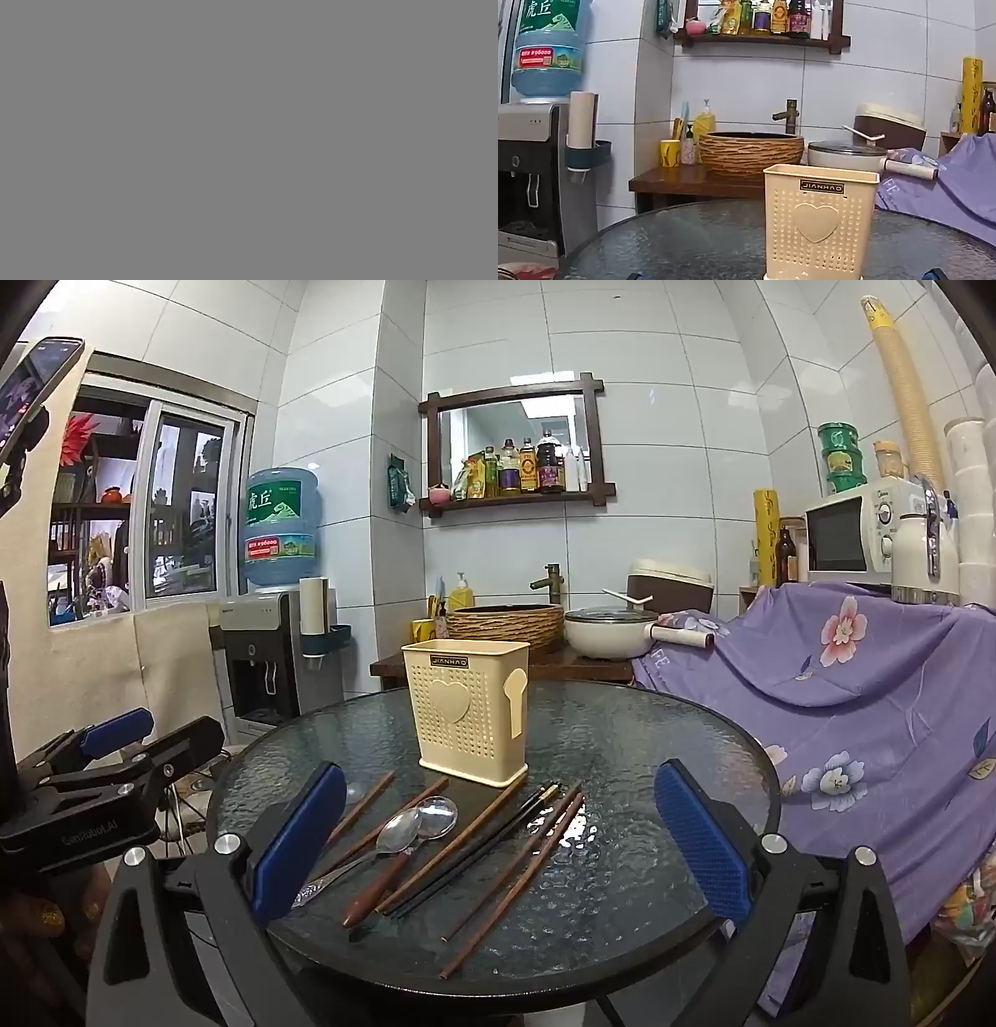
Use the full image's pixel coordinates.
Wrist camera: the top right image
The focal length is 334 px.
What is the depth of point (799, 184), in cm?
40.5
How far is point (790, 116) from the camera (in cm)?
139.3
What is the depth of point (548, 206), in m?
0.82
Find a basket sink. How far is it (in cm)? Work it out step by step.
Position in the image: (752, 152)
Opposite edges: (699, 154), (802, 154)
Span in pixels = 802 − 699 = 103 px
Actual span ≈ 35.9 cm
Depth = focal length × actual span ÷ span in pixels = 334 × 35.9 ÷ 103 = 116.4 cm
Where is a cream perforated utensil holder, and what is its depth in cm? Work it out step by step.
Position in the image: (817, 228)
Opposite edges: (766, 223), (869, 235)
Span in pixels = √((869 − 766)² + (235 − 223)²) = 104 px
Actual span ≈ 13.1 cm
Depth = focal length × actual span ÷ span in pixels = 334 × 13.1 ÷ 104 = 42.1 cm
